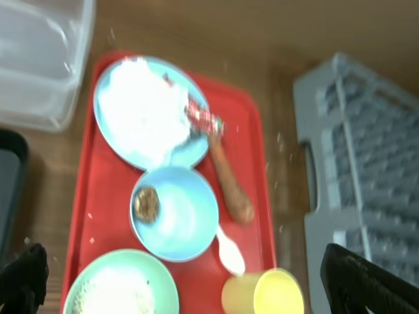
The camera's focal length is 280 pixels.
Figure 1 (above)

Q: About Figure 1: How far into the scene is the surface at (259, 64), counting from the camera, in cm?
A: roughly 61.0 cm
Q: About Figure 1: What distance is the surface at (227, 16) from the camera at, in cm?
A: roughly 57.6 cm
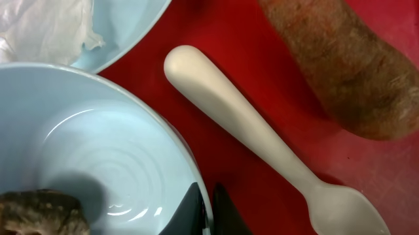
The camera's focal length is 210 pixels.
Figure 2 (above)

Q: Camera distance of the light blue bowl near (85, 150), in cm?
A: roughly 10.6 cm
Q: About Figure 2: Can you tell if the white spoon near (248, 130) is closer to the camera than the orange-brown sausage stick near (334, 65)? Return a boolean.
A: false
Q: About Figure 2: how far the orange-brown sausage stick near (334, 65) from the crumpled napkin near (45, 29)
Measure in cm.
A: roughly 12.5 cm
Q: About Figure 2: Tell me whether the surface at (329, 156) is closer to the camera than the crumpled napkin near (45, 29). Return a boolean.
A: false
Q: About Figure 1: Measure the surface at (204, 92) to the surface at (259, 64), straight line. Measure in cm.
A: roughly 18.3 cm
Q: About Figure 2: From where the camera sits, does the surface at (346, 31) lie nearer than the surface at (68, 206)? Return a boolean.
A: true
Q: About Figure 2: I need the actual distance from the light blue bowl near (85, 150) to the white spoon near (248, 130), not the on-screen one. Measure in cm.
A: roughly 8.3 cm
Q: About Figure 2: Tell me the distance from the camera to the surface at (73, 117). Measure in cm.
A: roughly 10.2 cm
